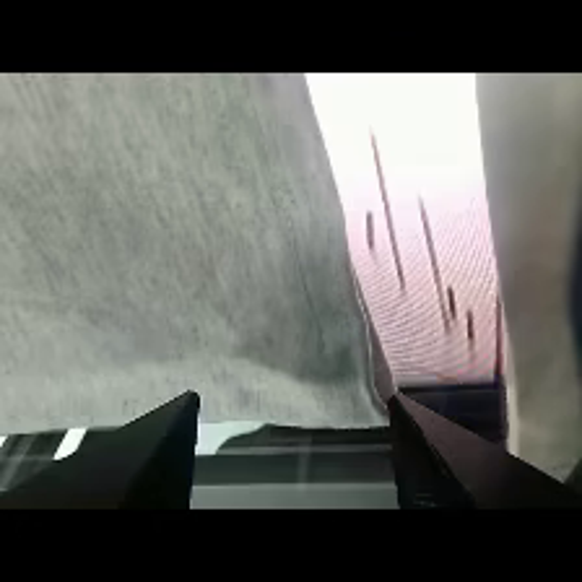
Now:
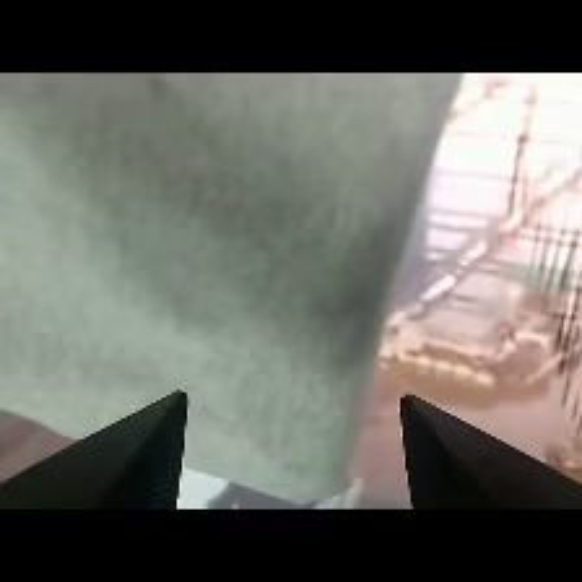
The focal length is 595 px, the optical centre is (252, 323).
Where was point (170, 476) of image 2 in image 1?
on the gripper
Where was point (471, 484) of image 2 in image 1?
on the gripper
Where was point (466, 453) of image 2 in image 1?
on the gripper
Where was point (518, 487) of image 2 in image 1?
on the gripper
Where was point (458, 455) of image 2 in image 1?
on the gripper
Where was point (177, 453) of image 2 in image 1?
on the gripper
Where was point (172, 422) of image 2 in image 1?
on the gripper
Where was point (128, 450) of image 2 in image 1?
on the gripper
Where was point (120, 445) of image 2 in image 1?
on the gripper
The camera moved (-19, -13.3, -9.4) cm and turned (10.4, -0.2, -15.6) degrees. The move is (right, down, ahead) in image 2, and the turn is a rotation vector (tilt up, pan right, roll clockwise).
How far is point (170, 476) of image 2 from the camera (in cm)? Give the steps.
Same point in image 1: it moves with the camera, so can't triangulate
Depth by eye ≈ 15.5 cm
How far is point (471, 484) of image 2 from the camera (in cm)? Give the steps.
Same point in image 1: it moves with the camera, so can't triangulate
Depth by eye ≈ 12.2 cm
